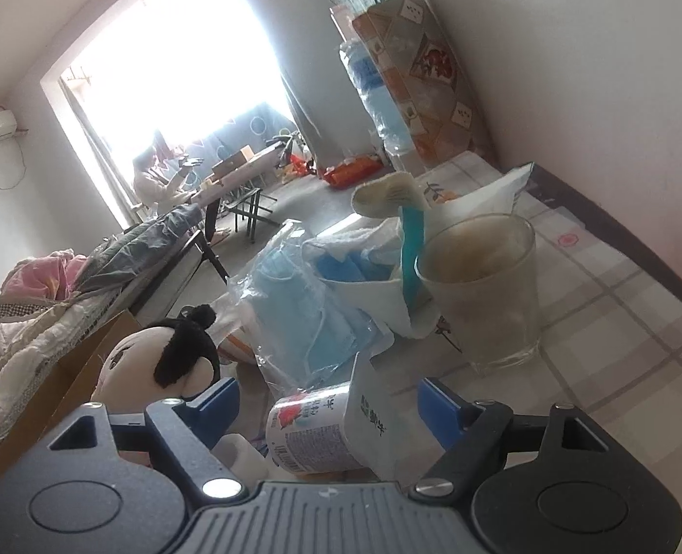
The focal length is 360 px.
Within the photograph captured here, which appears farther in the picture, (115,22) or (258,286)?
(115,22)

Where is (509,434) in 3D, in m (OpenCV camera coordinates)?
(0.042, 0.038, 0.076)

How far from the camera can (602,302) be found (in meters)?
0.206

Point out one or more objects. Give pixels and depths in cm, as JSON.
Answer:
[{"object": "yoghurt cup", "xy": [312, 432], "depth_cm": 17.8}]

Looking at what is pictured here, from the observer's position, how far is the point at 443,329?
0.273 meters

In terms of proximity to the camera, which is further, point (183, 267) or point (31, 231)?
point (31, 231)

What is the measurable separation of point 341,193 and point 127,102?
2.690m

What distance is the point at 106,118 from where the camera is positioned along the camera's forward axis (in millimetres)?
2961

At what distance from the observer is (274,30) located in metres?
2.203

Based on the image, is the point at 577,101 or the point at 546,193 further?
the point at 577,101

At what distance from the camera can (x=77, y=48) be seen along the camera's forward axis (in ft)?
7.016

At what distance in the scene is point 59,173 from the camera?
255.2 cm

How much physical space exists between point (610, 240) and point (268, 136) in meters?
3.933

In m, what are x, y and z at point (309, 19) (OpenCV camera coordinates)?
(-0.213, -1.865, 2.138)

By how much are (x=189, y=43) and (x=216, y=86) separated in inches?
22.93

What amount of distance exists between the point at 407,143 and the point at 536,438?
3.638 ft

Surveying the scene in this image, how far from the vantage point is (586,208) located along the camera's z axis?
301mm

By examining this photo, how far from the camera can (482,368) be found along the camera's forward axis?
8.54 inches
